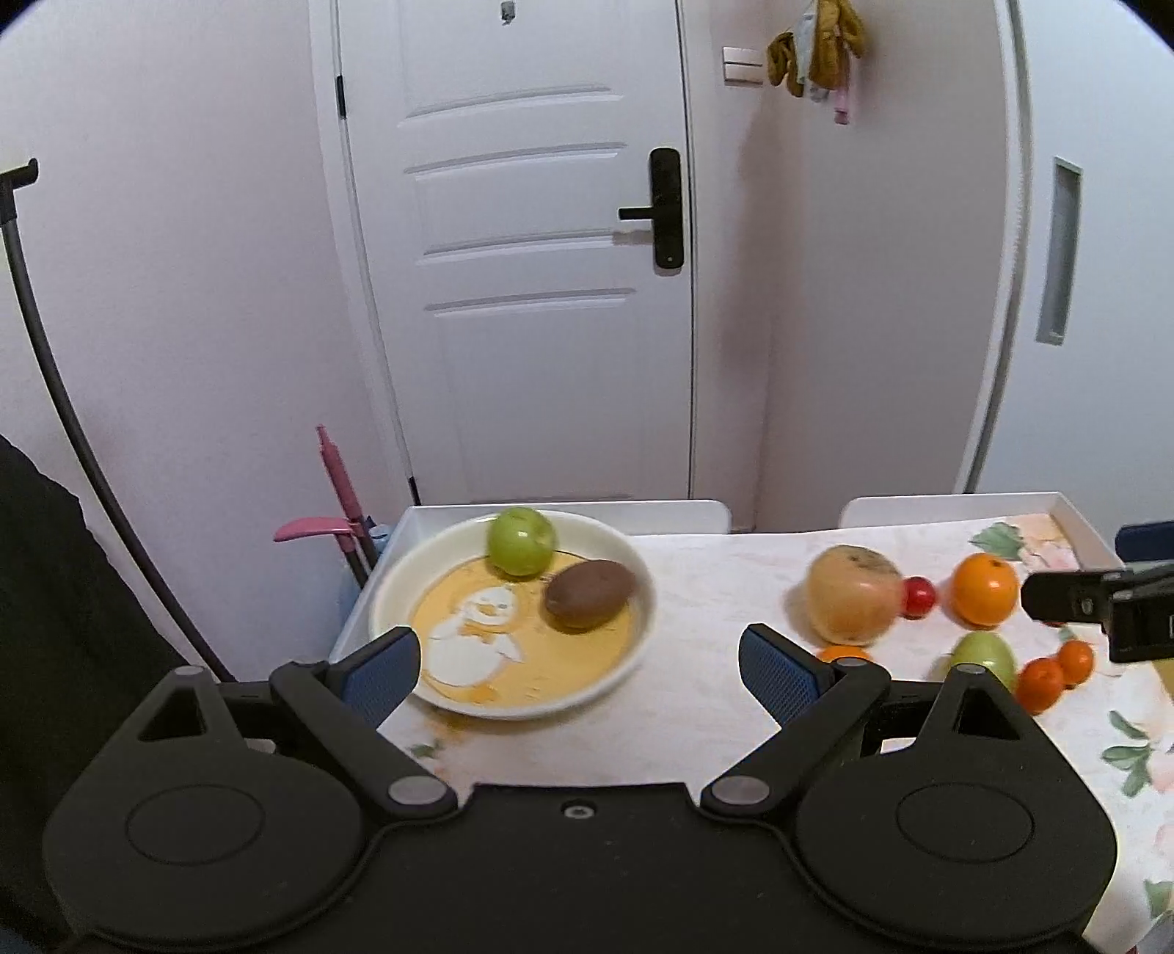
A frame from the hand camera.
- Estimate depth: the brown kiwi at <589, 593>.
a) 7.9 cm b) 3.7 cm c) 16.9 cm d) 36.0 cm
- d)
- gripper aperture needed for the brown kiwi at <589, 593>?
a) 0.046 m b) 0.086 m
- a)
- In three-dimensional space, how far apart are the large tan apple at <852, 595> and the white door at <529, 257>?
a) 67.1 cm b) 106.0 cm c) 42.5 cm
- b)
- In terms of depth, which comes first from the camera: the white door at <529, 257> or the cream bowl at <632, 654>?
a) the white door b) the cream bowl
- b)
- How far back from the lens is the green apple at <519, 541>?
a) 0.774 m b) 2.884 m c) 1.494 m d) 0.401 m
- d)
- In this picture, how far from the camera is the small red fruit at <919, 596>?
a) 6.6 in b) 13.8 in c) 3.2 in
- b)
